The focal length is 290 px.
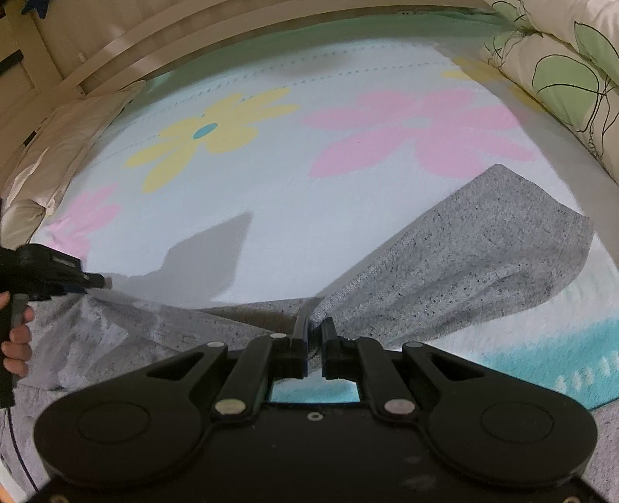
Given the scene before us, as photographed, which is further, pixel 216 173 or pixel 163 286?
pixel 216 173

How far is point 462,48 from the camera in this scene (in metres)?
0.503

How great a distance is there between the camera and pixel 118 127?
0.673 meters

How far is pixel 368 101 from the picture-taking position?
420 mm

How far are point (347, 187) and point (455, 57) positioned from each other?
1.634 feet

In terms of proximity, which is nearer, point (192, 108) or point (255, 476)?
point (255, 476)

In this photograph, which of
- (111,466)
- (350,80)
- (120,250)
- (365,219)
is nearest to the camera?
(111,466)

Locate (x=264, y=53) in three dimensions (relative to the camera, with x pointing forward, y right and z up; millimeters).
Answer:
(679, -151, 617)

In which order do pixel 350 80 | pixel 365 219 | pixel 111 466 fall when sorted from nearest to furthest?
pixel 111 466 → pixel 365 219 → pixel 350 80

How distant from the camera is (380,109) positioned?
40.1 cm

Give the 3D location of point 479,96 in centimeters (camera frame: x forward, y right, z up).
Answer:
(37.7, 27.9, 28.6)

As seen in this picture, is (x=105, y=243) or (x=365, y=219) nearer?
(x=365, y=219)

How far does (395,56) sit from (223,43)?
69.5 cm

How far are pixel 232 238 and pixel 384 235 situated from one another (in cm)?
16.5

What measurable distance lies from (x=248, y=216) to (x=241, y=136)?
0.655ft

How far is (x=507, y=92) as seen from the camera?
0.369m

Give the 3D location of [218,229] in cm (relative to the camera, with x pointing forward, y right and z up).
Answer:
(33.0, -11.6, 4.0)

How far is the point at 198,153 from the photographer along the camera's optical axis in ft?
1.470

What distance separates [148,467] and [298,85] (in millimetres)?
614

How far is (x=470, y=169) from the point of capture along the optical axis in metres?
0.293

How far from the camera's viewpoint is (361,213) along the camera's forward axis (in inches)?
11.49

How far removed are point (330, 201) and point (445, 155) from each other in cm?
15.7

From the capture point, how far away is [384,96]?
1.379ft
